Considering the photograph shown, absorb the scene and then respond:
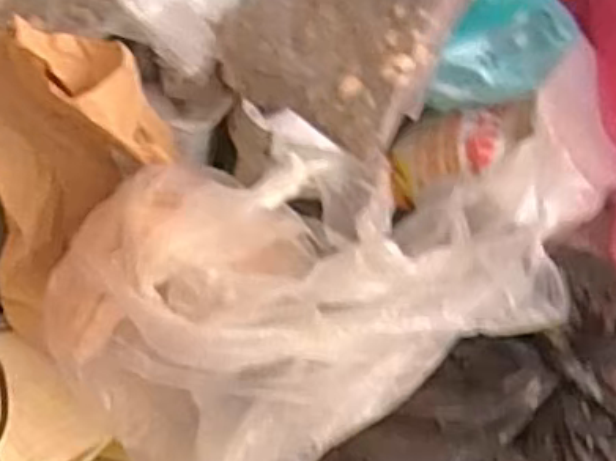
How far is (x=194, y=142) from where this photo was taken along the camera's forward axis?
70.1 cm

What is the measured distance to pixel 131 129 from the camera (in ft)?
2.112

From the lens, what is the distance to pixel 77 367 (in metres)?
0.650

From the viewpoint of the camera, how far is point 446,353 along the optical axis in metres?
0.663

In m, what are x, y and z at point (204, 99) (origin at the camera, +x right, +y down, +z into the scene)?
(-0.085, -0.106, 0.714)

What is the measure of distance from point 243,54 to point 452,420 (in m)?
0.293

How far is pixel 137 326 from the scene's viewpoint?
0.608m

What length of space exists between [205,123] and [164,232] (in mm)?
128

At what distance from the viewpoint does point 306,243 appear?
26.74 inches

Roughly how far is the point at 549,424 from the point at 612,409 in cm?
5.5

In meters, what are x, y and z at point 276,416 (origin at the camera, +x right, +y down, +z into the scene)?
(-0.023, 0.122, 0.616)

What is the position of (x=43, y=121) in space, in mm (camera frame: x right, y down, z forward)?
(-216, -89, 719)

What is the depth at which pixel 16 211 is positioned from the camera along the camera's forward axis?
706 millimetres

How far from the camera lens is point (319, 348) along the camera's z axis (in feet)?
1.950

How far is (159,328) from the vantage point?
1.975 feet
